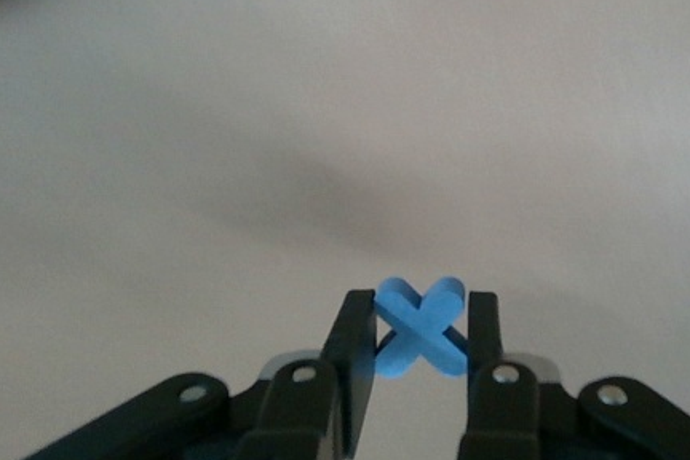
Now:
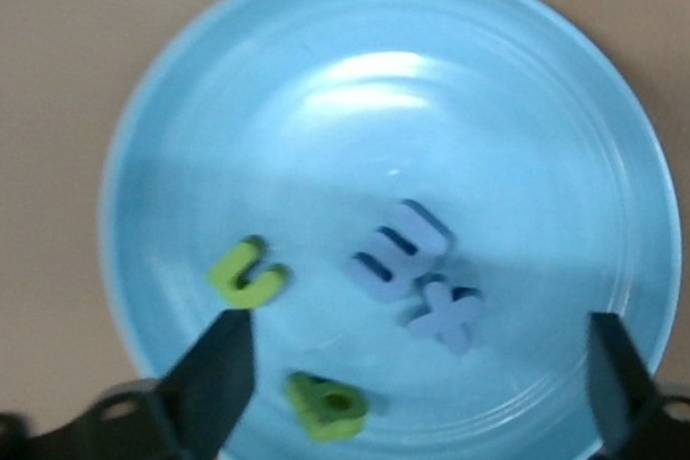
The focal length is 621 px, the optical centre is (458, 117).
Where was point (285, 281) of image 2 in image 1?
out of view
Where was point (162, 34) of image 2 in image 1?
out of view
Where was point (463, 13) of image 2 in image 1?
out of view
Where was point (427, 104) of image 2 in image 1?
out of view
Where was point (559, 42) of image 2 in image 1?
out of view
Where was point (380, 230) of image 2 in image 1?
out of view
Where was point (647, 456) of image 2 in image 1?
on the gripper
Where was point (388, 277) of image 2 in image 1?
out of view
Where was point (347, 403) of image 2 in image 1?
out of view
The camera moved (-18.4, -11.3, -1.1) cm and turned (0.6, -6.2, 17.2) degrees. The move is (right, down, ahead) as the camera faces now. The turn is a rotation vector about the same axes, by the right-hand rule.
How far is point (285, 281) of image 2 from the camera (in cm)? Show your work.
In image 1: out of view, so can't triangulate
Depth by eye ≈ 23.4 cm
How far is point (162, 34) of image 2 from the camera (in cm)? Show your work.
In image 1: out of view, so can't triangulate
Depth by eye ≈ 23.6 cm
